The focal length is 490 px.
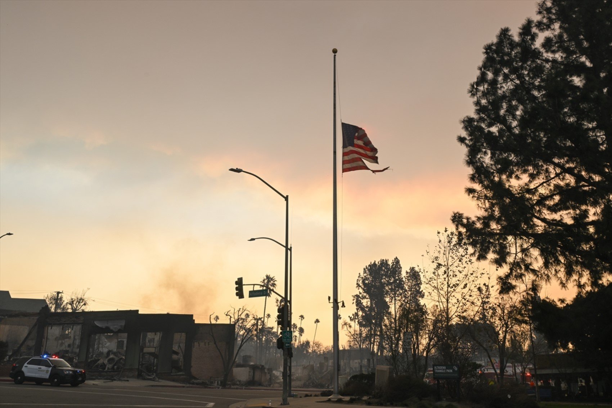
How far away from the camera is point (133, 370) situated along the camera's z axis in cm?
5884

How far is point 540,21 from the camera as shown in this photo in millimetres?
24156

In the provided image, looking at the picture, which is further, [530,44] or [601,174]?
[530,44]

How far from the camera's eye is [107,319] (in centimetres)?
6159

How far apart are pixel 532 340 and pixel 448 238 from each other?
1915 centimetres

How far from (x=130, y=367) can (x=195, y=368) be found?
7701mm

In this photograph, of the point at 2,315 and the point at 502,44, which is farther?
the point at 2,315

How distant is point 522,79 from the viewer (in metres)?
23.4

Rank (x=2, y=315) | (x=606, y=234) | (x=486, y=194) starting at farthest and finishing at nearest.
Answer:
(x=2, y=315)
(x=486, y=194)
(x=606, y=234)

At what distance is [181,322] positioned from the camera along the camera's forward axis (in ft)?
202

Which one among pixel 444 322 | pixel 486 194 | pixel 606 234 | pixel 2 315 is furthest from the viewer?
pixel 2 315

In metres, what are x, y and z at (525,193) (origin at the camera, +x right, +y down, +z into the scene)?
(9.90, -0.47, 21.88)

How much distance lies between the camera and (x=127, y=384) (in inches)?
1849

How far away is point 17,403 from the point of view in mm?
19031

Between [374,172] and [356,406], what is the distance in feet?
38.2

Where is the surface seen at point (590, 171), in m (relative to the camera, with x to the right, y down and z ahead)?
(11.54, -1.30, 19.66)

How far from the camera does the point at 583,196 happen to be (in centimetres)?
2050

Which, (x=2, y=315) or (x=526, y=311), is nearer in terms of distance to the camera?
(x=526, y=311)

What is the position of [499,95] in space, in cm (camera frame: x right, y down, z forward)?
(939, -525, 2359)

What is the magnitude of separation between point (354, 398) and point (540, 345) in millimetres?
49577

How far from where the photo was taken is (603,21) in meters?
21.3

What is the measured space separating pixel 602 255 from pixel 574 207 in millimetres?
2365

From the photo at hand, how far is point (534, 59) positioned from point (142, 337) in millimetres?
53931
